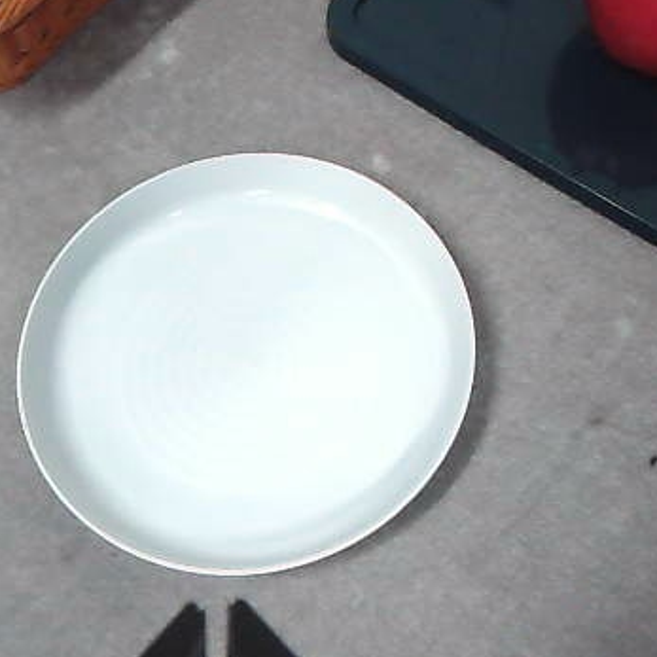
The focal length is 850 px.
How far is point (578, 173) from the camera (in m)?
0.357
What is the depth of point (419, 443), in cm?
33.0
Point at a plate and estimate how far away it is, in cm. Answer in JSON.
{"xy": [247, 360], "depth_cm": 35.8}
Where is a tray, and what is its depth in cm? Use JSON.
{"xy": [498, 86], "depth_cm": 38.0}
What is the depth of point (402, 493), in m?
0.321
